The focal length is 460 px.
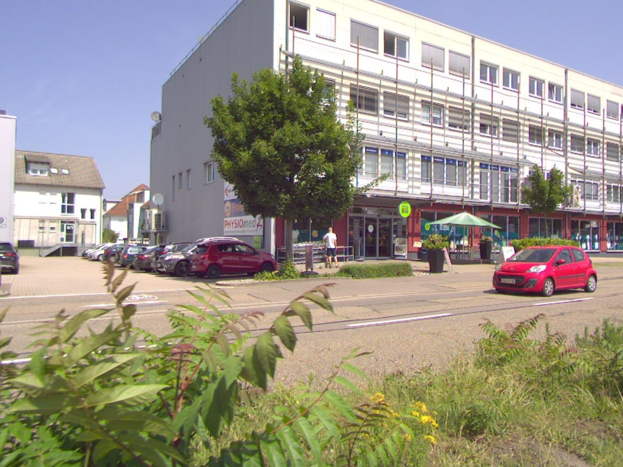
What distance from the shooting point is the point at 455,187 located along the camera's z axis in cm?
2976

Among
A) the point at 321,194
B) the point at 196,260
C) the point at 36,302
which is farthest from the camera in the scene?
the point at 196,260

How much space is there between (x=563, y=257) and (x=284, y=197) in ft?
29.2

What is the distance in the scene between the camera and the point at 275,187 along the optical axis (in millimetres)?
15558

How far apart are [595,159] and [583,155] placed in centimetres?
191

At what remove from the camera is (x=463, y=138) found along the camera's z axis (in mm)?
30069

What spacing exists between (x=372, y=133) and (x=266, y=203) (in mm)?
11911

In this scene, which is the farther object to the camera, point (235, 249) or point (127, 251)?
point (127, 251)

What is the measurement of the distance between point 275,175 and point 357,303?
5.43m

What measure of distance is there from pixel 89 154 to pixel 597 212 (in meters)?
55.1

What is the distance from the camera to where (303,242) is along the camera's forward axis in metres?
19.2

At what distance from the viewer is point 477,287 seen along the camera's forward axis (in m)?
15.1

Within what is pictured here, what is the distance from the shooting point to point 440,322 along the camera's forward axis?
857cm

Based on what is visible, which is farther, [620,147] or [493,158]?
[620,147]

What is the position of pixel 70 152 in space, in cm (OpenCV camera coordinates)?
(-3013, -976, 5469)

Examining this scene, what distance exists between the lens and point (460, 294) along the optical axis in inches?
512

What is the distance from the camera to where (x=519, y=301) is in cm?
1171

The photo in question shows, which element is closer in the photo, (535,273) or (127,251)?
(535,273)

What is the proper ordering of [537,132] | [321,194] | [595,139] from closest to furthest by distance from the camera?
1. [321,194]
2. [537,132]
3. [595,139]

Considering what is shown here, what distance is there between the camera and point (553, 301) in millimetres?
11719

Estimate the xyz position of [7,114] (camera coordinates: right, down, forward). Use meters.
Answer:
(-19.01, -7.13, 27.18)

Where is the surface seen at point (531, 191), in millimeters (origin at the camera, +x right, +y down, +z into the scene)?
(12204, -2262, 26221)

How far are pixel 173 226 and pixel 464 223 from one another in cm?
2138
